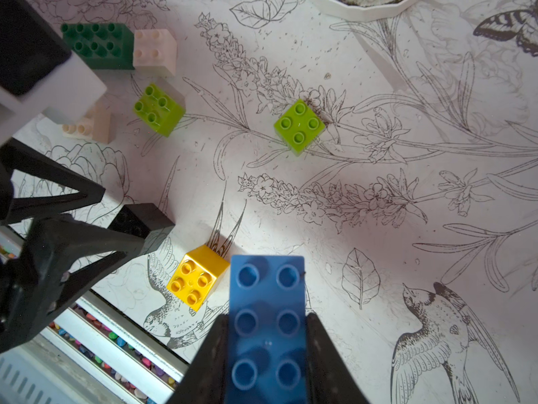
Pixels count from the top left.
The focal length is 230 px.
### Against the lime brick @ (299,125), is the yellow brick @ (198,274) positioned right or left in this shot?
Left.

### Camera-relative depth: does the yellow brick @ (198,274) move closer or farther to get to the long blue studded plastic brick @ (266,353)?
Closer.

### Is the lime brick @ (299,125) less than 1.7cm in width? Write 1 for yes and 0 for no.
0

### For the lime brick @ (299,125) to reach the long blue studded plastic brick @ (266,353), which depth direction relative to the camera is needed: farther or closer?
Closer.

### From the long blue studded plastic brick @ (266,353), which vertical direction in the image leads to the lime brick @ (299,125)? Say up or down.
Up.

